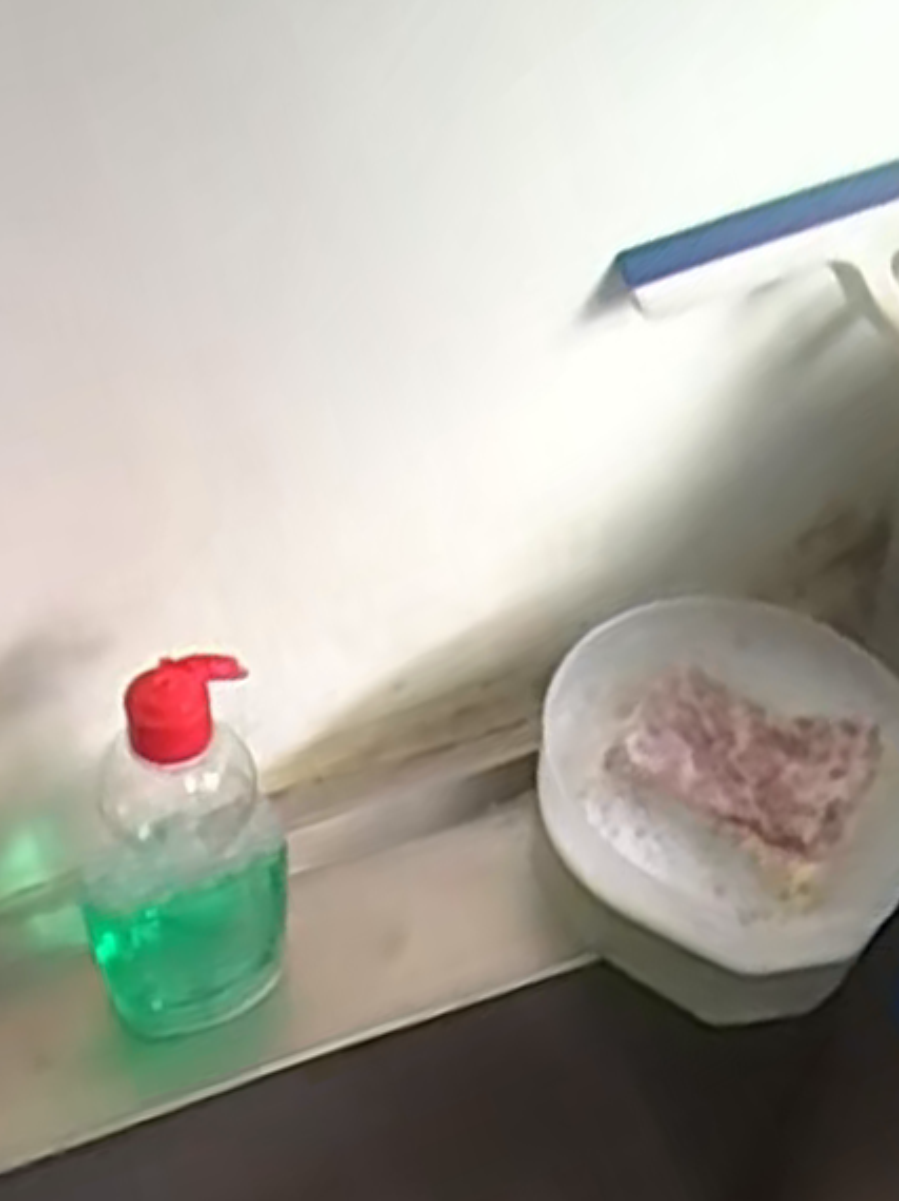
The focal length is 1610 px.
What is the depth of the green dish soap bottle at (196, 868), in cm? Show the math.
Edges: (181, 655), (181, 1036)
Physical size ≈ 12.9 cm
Size in the image = 1036 - 655 = 381 px
Distance = focal length · physical size / size in the image = 1610 · 12.9 / 381 = 54.5 cm
